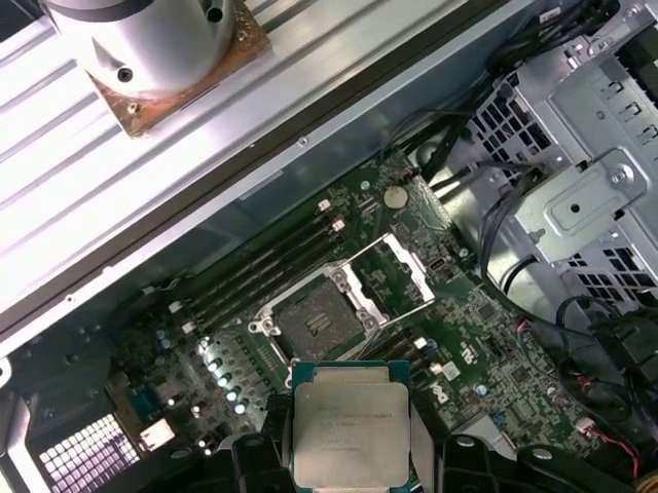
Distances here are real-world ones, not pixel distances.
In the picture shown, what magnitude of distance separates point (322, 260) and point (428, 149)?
140 mm

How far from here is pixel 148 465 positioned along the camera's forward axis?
0.324 feet

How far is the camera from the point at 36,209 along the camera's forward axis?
14.66 inches

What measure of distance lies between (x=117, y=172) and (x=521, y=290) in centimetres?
37.9

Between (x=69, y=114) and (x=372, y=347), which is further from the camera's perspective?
(x=69, y=114)

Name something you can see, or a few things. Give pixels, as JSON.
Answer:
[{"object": "cpu cover", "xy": [412, 269]}]

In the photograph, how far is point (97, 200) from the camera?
0.372 meters

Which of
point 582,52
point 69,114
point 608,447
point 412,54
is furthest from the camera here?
point 69,114

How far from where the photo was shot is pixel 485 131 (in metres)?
0.341

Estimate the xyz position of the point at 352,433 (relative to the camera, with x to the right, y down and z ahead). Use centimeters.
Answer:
(0.9, 6.7, 14.9)

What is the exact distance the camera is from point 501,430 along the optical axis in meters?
0.329

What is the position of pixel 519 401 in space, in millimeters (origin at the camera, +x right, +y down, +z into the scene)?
(160, 125, 336)

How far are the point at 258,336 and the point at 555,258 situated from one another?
9.06 inches

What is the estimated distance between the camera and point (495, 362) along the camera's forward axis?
33.8 centimetres

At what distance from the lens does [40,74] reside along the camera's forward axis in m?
0.383

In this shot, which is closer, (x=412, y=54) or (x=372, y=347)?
(x=412, y=54)

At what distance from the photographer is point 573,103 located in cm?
26.9

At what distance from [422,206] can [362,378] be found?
22.3cm
